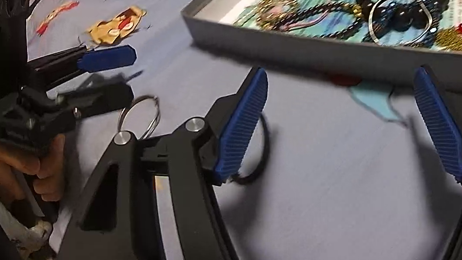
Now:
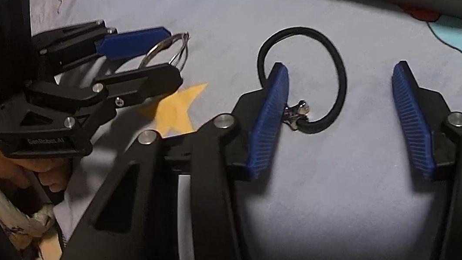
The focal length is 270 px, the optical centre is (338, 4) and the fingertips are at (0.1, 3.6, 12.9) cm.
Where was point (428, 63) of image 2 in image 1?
[342, 126]
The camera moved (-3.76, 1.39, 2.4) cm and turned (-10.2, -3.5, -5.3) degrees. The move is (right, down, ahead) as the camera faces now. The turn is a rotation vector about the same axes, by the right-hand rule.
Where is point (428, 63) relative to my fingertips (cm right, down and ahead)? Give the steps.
In image 1: (342, 126)
Lens distortion: too large to triangulate
Depth by eye ~ 12.2 cm
Right of the camera ~ 4.3 cm
Down from the camera ~ 2.8 cm
From the fingertips = (right, down, depth) - fingertips = (4.3, 2.8, 12.2) - (0.1, 3.6, 12.9) = (4.2, -0.8, -0.7) cm
Would the fingertips close on that exact spot? maybe
